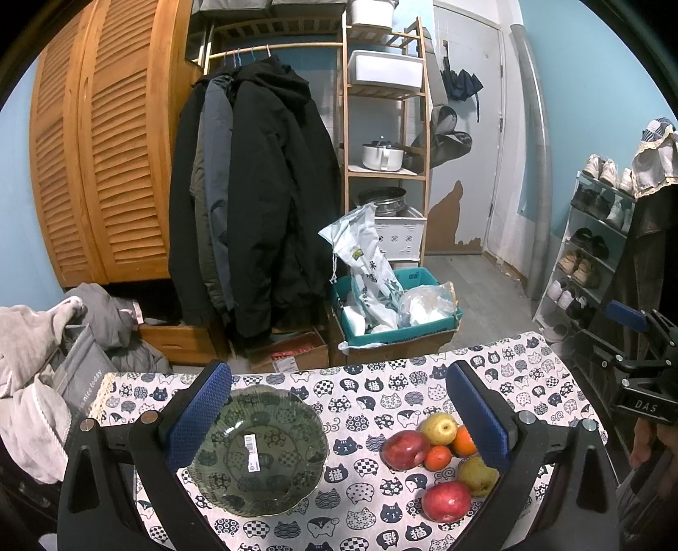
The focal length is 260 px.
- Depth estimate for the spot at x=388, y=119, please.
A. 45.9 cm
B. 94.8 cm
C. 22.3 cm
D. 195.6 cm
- B
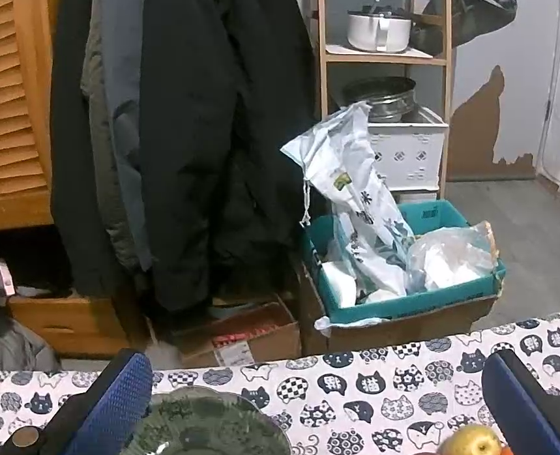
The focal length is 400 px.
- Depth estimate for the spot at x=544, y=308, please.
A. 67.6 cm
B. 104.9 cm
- B
